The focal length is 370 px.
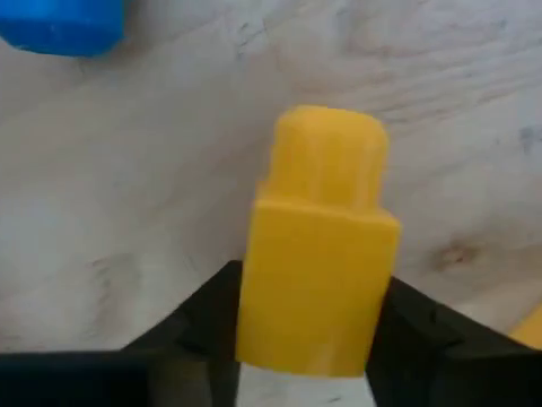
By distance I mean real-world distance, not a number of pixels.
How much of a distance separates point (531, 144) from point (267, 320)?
0.294ft

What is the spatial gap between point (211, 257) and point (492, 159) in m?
0.09

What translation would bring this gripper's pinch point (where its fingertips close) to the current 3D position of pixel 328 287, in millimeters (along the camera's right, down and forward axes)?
(6, -2, -29)

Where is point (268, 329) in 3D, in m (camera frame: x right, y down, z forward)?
(-0.001, 0.028, 0.081)

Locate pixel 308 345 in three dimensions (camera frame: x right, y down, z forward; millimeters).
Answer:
(8, 32, 82)

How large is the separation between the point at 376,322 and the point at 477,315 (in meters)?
0.06

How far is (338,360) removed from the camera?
8.2 centimetres

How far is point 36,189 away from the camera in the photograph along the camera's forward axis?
10.5 centimetres

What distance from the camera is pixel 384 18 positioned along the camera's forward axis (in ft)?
0.31

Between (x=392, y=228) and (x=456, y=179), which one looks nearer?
(x=392, y=228)

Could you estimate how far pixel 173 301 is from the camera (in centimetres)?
11.8

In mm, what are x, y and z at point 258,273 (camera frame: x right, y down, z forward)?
(-3, 15, 80)

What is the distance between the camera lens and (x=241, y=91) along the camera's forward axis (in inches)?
3.90

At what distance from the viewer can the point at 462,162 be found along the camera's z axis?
0.350 ft

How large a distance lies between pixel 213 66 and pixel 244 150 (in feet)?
0.08

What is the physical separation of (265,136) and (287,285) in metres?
0.04

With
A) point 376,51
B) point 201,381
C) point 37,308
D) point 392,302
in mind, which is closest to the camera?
point 201,381

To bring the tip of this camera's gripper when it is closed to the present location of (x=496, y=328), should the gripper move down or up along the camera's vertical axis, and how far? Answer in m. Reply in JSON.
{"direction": "down", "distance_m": 0.022}

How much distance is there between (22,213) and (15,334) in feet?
0.15

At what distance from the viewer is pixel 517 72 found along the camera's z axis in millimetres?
100

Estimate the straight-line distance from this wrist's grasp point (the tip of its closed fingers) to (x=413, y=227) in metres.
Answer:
0.04

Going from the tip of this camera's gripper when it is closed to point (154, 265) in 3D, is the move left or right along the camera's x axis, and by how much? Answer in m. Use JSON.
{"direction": "left", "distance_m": 0.043}

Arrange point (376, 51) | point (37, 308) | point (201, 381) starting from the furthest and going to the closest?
1. point (37, 308)
2. point (376, 51)
3. point (201, 381)

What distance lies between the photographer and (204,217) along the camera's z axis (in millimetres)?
109

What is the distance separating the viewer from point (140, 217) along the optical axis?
4.28 inches

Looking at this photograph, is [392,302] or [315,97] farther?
[315,97]
